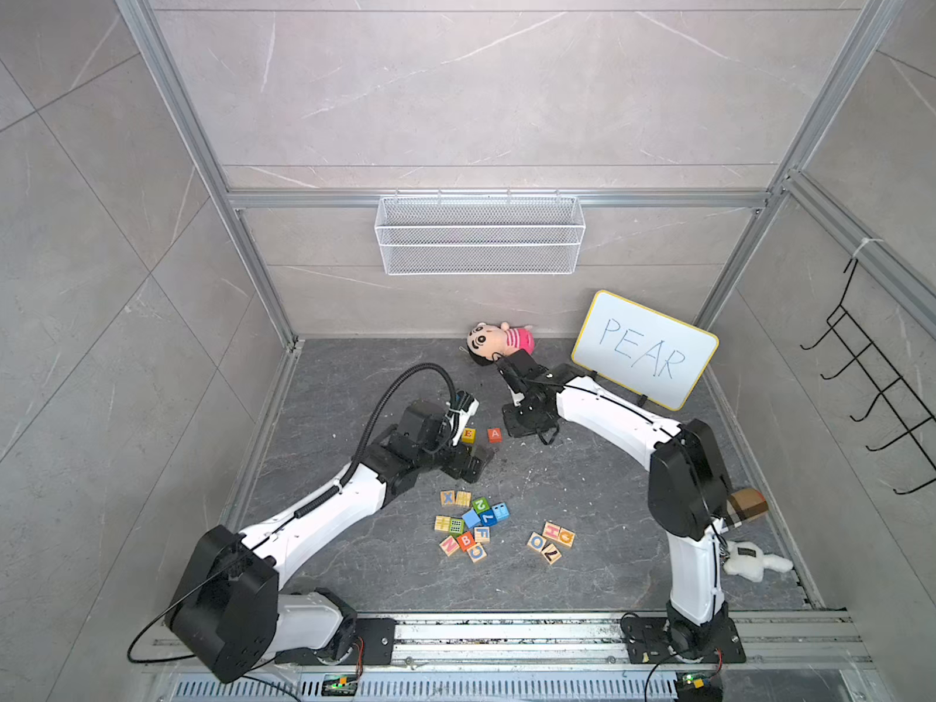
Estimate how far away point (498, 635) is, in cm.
77.1
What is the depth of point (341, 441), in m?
1.02
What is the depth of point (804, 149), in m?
0.85
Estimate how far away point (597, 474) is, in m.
0.96
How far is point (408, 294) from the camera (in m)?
1.17
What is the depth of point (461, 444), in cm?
73.6
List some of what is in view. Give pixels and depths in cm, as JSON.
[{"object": "wooden N block", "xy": [450, 545], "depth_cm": 84.9}, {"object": "aluminium rail", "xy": [772, 639], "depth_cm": 76.8}, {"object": "black wire hook rack", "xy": [924, 433], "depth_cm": 65.7}, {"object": "white wire mesh basket", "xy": [412, 243], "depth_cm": 95.5}, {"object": "wooden 7 block", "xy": [551, 553], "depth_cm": 83.7}]
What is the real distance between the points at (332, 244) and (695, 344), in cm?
89.0
